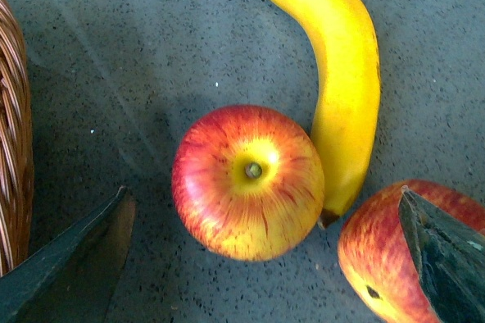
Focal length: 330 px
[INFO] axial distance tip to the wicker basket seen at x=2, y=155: 0.025 meters.
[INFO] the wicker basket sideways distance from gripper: 0.097 meters left.
